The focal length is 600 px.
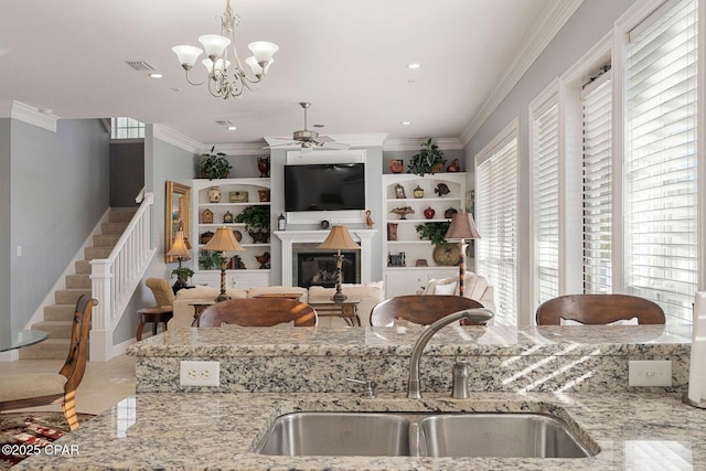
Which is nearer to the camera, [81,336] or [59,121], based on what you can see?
[81,336]

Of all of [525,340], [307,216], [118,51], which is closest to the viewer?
[525,340]

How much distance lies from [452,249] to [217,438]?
8.22 metres

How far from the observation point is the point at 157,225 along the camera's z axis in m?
7.93

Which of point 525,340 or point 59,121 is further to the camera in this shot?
point 59,121

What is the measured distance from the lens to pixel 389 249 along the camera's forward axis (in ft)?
30.9

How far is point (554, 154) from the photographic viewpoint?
14.2 feet

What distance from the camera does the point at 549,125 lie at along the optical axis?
444cm

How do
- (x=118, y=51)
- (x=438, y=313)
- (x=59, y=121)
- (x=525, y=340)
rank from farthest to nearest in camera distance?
(x=59, y=121) → (x=118, y=51) → (x=438, y=313) → (x=525, y=340)

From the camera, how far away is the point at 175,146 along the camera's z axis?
856 cm

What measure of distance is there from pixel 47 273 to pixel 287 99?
3679mm

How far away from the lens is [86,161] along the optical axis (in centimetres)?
825

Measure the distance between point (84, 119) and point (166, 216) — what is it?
5.62 feet

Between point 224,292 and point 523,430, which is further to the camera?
point 224,292

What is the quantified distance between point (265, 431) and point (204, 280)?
8.13m

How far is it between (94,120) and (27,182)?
199 centimetres

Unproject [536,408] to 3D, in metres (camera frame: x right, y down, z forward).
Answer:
(0.44, 0.42, 1.44)

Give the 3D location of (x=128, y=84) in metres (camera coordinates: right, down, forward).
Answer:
(-2.16, -1.46, 5.77)

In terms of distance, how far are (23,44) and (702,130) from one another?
15.2ft

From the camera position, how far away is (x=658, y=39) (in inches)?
107

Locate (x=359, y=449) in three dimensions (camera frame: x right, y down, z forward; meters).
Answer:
(0.01, 0.52, 1.45)

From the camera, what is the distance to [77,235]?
26.4 ft

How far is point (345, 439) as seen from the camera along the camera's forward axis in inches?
57.6
